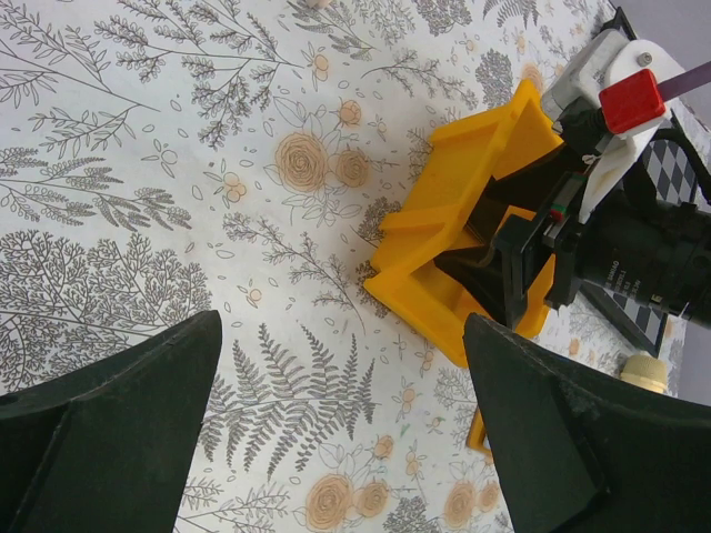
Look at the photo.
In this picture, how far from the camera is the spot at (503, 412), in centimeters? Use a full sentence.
The spot at (503, 412) has a depth from the camera of 11.4 cm.
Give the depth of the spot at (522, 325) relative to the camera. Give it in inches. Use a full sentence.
From the viewpoint of this photo, the spot at (522, 325) is 12.9 in away.
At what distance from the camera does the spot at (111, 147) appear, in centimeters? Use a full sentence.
From the viewpoint of this photo, the spot at (111, 147) is 22.5 cm away.
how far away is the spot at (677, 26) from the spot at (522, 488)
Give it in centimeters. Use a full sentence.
The actual distance between the spot at (522, 488) and the spot at (677, 26) is close to 71.4 cm.
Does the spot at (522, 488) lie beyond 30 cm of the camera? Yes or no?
no
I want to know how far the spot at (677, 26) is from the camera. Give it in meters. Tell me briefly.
The spot at (677, 26) sits 0.567 m from the camera.
